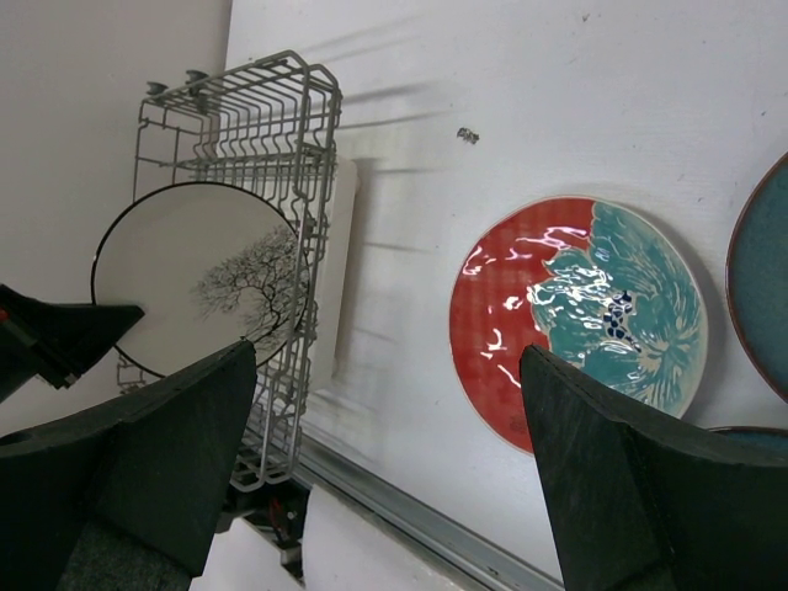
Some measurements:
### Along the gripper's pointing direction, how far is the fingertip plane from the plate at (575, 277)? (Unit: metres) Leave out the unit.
0.185

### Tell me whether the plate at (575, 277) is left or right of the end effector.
right

